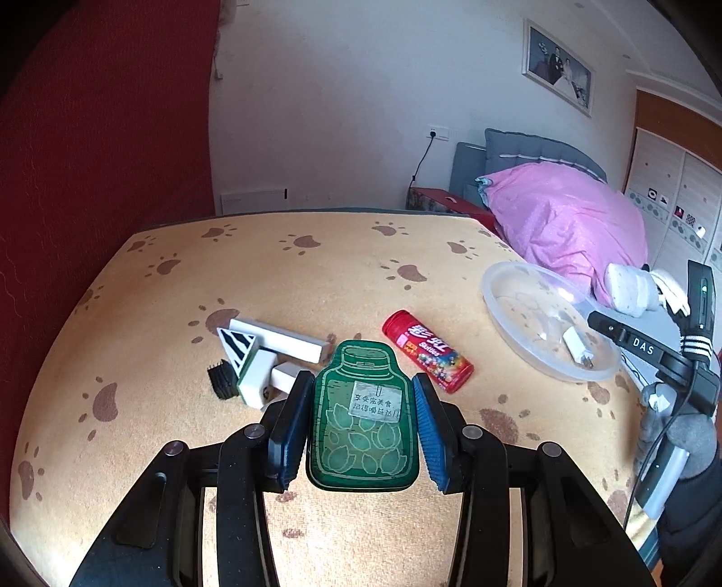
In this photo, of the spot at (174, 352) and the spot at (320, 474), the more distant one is the spot at (174, 352).
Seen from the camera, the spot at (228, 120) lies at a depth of 1.14m.
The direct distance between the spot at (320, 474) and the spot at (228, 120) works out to 1.67m.
